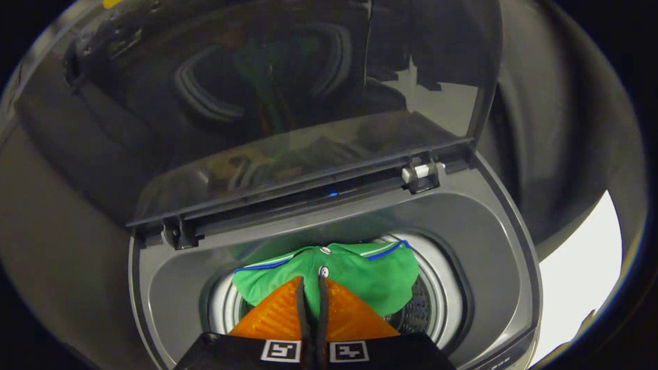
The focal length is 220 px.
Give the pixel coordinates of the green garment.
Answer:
(374,275)

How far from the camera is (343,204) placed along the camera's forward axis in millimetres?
208

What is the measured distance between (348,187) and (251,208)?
0.332 ft

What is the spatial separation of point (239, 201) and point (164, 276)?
5.37 inches

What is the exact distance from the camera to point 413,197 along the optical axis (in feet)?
0.658

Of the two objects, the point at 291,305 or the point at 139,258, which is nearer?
the point at 291,305

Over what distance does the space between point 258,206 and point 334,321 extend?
0.518 ft

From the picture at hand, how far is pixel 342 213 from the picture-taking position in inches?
7.91

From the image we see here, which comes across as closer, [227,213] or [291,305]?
[291,305]

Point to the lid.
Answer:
[284,91]

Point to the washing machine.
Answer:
[492,237]

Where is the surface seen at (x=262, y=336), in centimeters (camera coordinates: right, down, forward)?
(-2.8, 7.6, 7.2)

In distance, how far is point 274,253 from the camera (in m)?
0.212

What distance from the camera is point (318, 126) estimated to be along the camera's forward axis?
0.167 m

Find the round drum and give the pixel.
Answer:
(433, 303)

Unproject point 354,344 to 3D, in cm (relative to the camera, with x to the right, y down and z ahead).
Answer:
(1.1, 7.1, 6.4)

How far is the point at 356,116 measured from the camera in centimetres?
16.7

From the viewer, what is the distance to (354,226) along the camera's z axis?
0.207 meters

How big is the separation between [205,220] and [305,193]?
11.8cm

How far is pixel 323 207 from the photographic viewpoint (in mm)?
208
